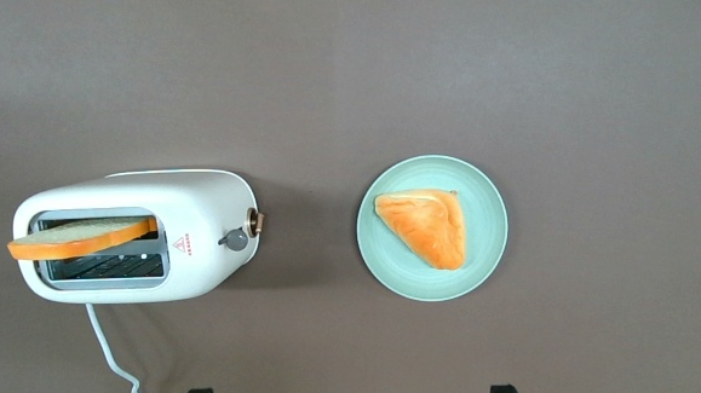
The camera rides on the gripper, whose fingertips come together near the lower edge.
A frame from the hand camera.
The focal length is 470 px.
Prompt: Tell me which way, left or right, the TCP should go for the toaster.
A: right
B: left
Response: B

Prompt: How far to go forward till I'm level with the toaster?
A: 0.693 m
B: 0.159 m
C: 0.332 m
Response: C

